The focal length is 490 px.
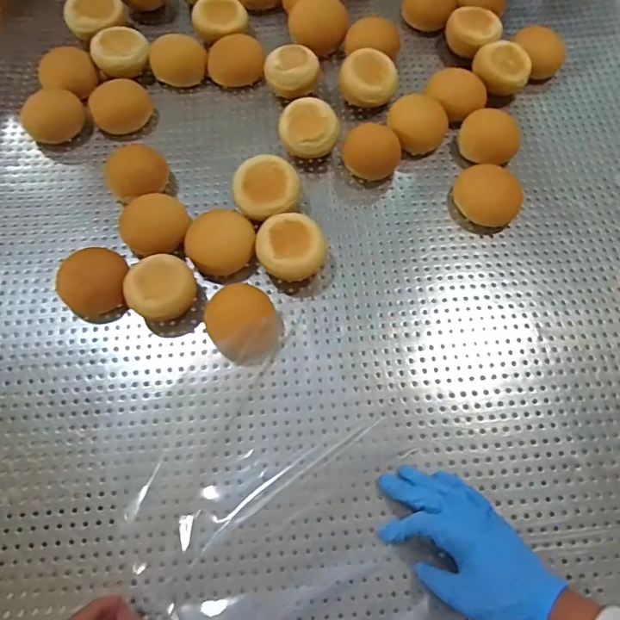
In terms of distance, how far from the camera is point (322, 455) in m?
0.517

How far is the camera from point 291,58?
0.671 metres

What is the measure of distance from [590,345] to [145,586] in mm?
541

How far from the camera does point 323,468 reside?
512 mm

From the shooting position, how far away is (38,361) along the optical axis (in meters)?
0.563

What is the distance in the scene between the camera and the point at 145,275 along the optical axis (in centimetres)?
54.3

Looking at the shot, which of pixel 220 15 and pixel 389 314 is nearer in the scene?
pixel 389 314

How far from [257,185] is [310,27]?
306 mm

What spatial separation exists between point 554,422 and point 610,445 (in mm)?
60

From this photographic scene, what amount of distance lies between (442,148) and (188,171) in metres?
0.353

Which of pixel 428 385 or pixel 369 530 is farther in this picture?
pixel 428 385

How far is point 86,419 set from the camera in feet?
1.759

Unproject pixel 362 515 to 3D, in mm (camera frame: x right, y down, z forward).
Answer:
(53, 207, 494)

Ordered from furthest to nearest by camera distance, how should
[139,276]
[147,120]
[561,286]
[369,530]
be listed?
[147,120] → [561,286] → [139,276] → [369,530]

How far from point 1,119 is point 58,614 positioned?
0.643 m

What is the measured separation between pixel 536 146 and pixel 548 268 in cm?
20.1

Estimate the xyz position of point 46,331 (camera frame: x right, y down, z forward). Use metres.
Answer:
(-0.311, 0.025, 0.578)

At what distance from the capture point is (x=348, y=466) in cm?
51.3

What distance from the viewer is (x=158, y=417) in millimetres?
538

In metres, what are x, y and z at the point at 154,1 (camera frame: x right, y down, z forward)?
(-0.245, -0.486, 0.771)

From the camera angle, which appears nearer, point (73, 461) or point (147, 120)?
point (73, 461)

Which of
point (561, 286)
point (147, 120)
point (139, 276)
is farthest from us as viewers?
point (147, 120)

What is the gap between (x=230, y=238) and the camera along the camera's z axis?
2.000 ft
